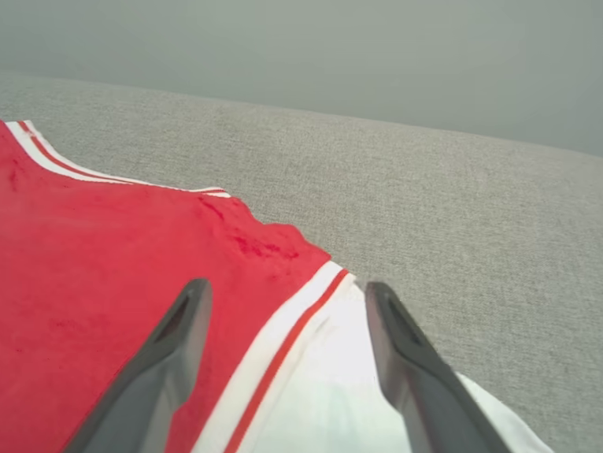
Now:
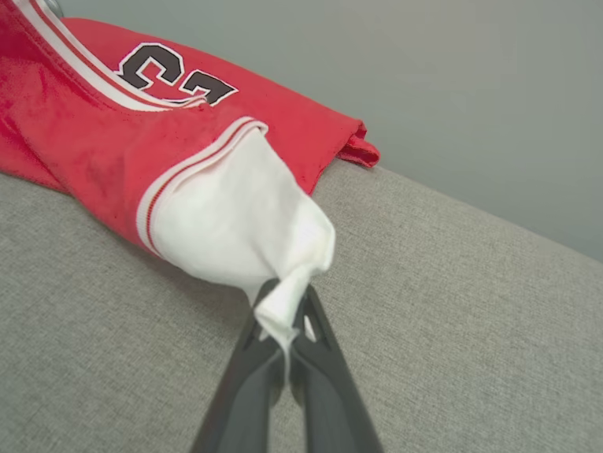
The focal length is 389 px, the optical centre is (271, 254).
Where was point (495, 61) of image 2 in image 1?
[326, 0]
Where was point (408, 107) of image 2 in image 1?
[272, 63]
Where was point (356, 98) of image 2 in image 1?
[226, 69]
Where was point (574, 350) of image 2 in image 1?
[440, 178]
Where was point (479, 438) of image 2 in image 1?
[375, 247]
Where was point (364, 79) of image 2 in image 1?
[226, 48]
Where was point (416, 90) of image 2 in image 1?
[273, 46]
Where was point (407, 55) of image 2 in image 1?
[255, 16]
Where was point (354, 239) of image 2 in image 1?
[237, 142]
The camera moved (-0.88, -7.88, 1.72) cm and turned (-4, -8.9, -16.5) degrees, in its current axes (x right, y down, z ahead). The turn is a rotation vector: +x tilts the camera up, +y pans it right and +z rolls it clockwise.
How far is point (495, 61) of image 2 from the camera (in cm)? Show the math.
Match in image 1: (326, 0)
Lens distortion: small
With the camera's turn undone = (326, 0) rotated by (4, 8.9, 16.5) degrees = (476, -16)
Shift in y = -16 - 61 = -77 px
Pixels from centre = -16 - 254 = -270 px
Depth = (focal length * move down - pixels from centre * move ahead) / shift = (389 * (-7.88) - (-270) * 1.72) / (-77) = (-3065.32 - (-464.4)) / (-77) = -2600.92 / (-77) = 33.8 cm
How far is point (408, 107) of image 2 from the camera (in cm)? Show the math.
Match in image 1: (272, 63)
Lens distortion: small
With the camera's turn undone = (272, 63) rotated by (4, 8.9, 16.5) degrees = (395, 41)
Shift in y = 41 - 107 = -66 px
Pixels from centre = 41 - 254 = -213 px
Depth = (focal length * move down - pixels from centre * move ahead) / shift = (389 * (-7.88) - (-213) * 1.72) / (-66) = (-3065.32 - (-366.36)) / (-66) = -2698.96 / (-66) = 40.9 cm
